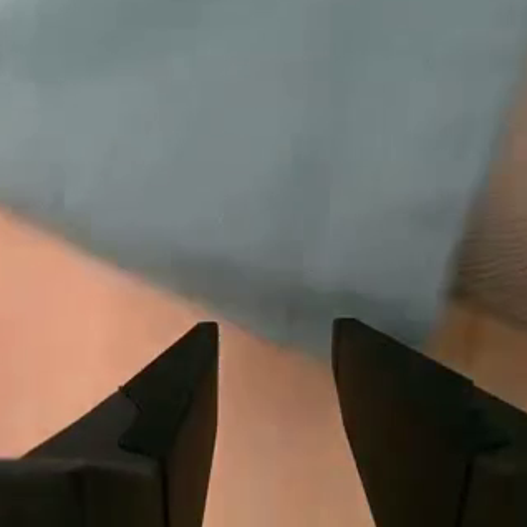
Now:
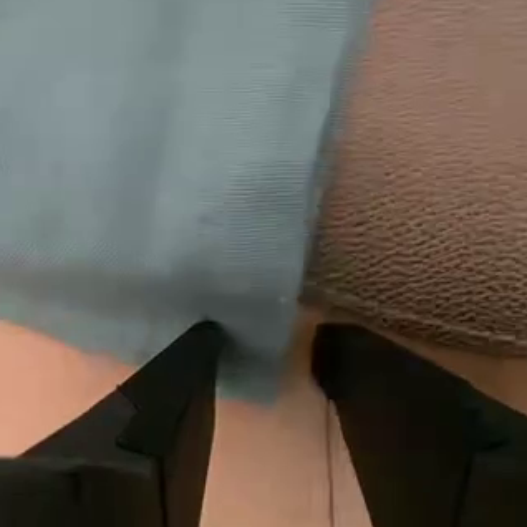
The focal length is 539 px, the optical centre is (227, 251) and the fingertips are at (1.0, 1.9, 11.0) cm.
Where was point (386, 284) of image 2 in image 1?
out of view
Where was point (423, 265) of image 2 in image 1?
out of view
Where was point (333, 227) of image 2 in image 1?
[490, 234]
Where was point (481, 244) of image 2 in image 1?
out of view
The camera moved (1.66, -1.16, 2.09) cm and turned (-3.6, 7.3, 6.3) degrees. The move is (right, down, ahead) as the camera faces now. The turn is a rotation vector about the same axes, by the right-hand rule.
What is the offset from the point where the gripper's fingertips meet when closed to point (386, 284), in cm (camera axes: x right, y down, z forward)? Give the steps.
Match in image 1: out of view, so can't triangulate
Depth by eye ≈ 10.1 cm
Right of the camera = (x - centre x) · depth / focal length = (386 - 227) · 10.1 / 539 = 3.0 cm
Down from the camera = (y - centre y) · depth / focal length = (284 - 251) · 10.1 / 539 = 0.6 cm
Offset = (right, down, depth) - fingertips = (3.0, 0.6, 10.1) - (1.0, 1.9, 11.0) = (2.0, -1.3, -0.9) cm
Between the fingers? maybe
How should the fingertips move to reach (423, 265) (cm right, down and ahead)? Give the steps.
Match in image 1: out of view, so can't triangulate
Depth by eye ≈ 9.9 cm
Right of the camera = (x - centre x) · depth / focal length = (423 - 227) · 9.9 / 539 = 3.6 cm
Down from the camera = (y - centre y) · depth / focal length = (265 - 251) · 9.9 / 539 = 0.3 cm
Offset = (right, down, depth) - fingertips = (3.6, 0.3, 9.9) - (1.0, 1.9, 11.0) = (2.6, -1.6, -1.1) cm
Between the fingers? no
